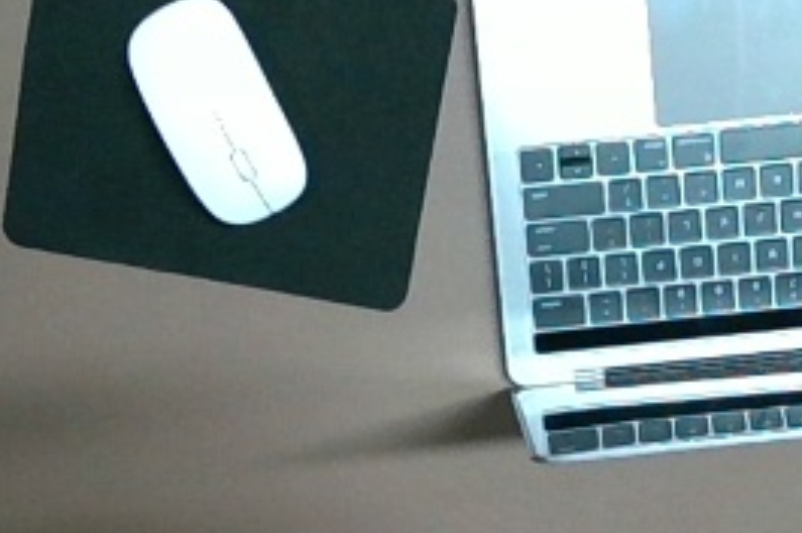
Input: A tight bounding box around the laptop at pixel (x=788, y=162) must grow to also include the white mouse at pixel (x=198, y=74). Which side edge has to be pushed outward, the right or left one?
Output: left
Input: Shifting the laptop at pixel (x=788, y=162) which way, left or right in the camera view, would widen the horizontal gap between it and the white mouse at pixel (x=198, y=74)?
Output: right
